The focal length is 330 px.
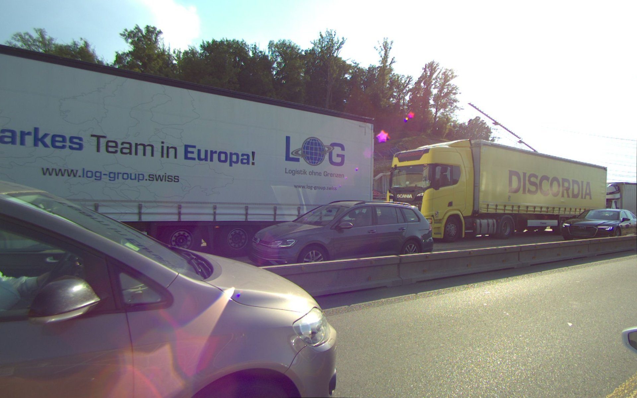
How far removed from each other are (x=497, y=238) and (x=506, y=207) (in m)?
1.85

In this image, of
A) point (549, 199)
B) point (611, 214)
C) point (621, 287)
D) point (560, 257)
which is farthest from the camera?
point (549, 199)

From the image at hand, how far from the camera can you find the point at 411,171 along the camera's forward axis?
1426cm

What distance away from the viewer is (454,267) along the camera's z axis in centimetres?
674

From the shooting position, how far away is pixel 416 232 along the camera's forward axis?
7.68m

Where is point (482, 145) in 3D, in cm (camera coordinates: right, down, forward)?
(673, -225, 1362)

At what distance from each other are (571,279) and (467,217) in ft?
23.5

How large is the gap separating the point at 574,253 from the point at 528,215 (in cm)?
834

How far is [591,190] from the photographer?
1984 centimetres

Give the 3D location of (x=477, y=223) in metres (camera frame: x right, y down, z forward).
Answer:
(6.57, 0.90, 13.69)

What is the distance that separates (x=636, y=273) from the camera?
734 centimetres

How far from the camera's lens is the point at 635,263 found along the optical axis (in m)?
8.44

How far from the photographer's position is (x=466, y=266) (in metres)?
6.96

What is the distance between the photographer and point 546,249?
354 inches

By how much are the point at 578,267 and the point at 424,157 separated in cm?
584

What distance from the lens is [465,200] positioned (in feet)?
43.3

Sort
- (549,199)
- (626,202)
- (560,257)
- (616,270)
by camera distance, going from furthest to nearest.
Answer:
(626,202) > (549,199) > (560,257) > (616,270)

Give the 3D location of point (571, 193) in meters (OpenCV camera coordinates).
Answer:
(14.04, -0.43, 18.32)

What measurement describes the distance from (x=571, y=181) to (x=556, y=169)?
2.02 metres

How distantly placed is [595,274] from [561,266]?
79 centimetres

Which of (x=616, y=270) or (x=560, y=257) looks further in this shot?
(x=560, y=257)

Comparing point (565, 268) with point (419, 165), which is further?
point (419, 165)

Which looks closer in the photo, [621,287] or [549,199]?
[621,287]
